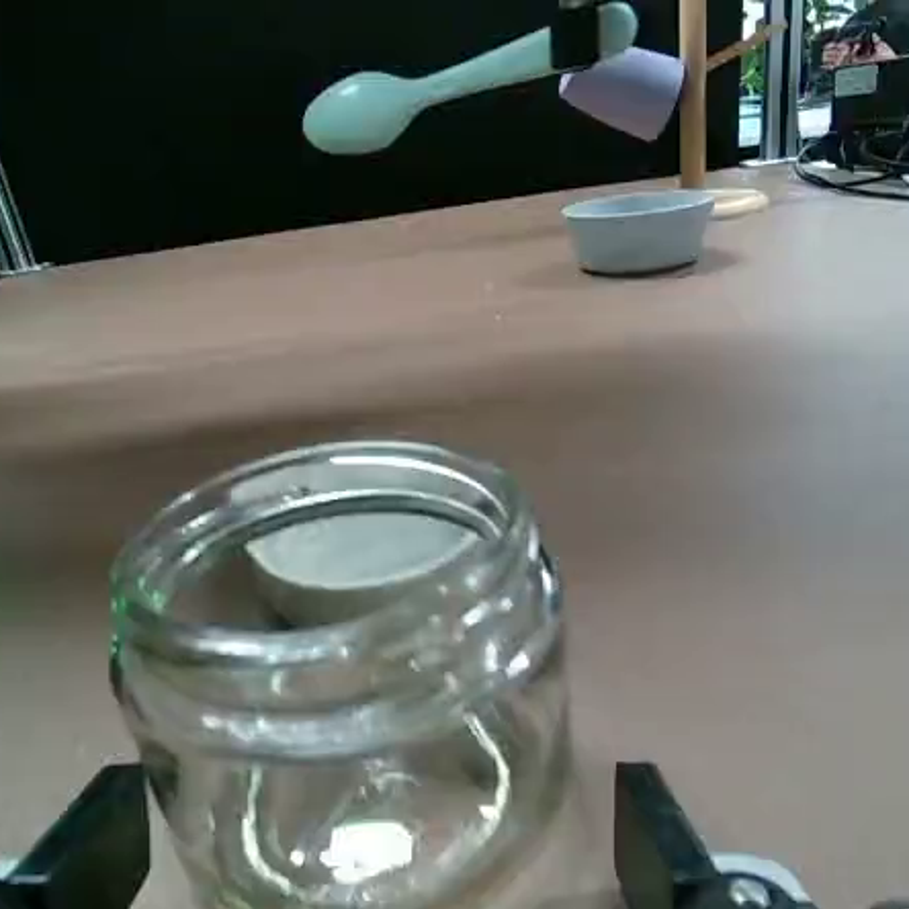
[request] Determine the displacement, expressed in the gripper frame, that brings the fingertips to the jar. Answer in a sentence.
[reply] Getting the fingertips onto the jar requires moving 0.6 cm to the left, 0.2 cm up and 0.2 cm back.
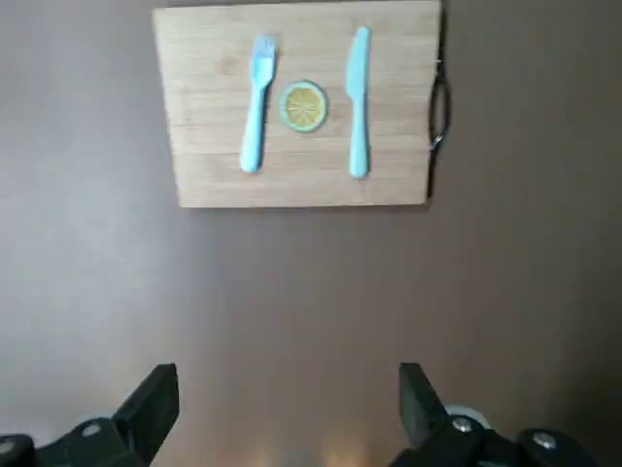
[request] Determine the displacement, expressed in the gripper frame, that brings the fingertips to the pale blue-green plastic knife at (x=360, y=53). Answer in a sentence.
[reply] Getting the fingertips onto the pale blue-green plastic knife at (x=360, y=53) requires moving 6.5 cm to the right, 23.7 cm up and 32.4 cm forward.
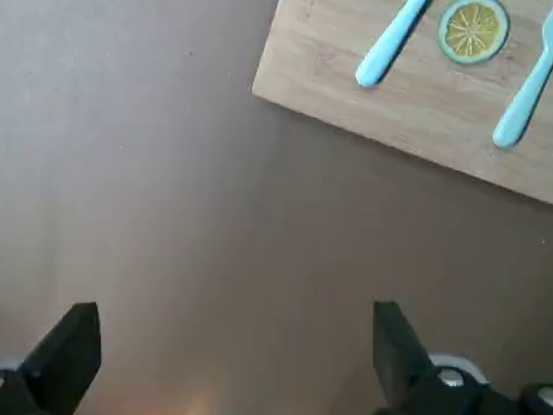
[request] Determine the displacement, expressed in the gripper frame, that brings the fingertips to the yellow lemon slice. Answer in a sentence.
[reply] Getting the fingertips onto the yellow lemon slice requires moving 19.4 cm to the right, 13.2 cm up and 27.3 cm forward.
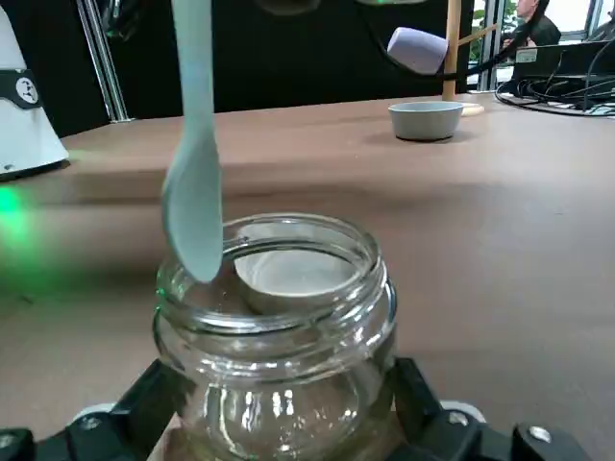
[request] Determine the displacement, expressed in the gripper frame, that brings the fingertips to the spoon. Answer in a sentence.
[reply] Getting the fingertips onto the spoon requires moving 3.0 cm to the left, 7.2 cm up and 2.6 cm back.
